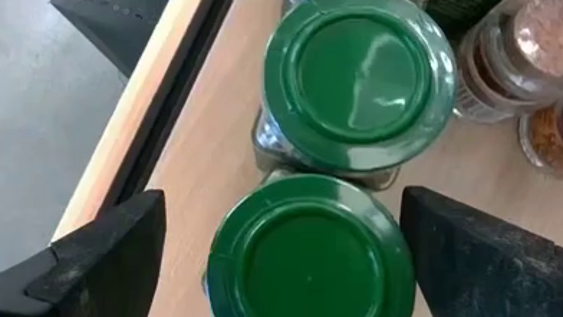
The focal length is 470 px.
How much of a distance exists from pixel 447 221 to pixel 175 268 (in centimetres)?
13.5

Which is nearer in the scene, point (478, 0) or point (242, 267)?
point (242, 267)

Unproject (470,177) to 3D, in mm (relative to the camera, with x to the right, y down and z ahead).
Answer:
(79, 7, 206)

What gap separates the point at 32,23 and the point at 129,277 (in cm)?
114.8

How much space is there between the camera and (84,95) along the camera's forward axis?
1008 mm

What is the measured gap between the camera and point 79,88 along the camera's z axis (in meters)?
1.010

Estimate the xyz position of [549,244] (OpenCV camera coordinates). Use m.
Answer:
(0.042, 0.014, 0.079)

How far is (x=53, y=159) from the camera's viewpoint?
990 mm

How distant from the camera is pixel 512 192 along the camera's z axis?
0.678ft

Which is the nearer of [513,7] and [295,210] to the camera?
[295,210]

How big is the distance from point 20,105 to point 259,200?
1.090m

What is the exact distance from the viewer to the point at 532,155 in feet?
0.681

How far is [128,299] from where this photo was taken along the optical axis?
0.081 meters

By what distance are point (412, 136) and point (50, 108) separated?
3.489 feet

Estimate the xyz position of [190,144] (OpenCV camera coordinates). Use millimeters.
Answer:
(-40, -6, 202)

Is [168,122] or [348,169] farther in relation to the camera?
[168,122]

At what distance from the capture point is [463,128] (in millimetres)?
208

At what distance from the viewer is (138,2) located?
21.64 inches

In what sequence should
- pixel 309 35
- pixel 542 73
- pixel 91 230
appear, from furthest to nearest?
pixel 542 73, pixel 309 35, pixel 91 230

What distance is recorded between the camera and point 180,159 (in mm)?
201

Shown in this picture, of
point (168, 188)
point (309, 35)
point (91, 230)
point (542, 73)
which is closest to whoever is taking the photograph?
point (91, 230)

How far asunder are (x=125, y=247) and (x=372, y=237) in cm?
4.7

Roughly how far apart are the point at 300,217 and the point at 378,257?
0.016 meters
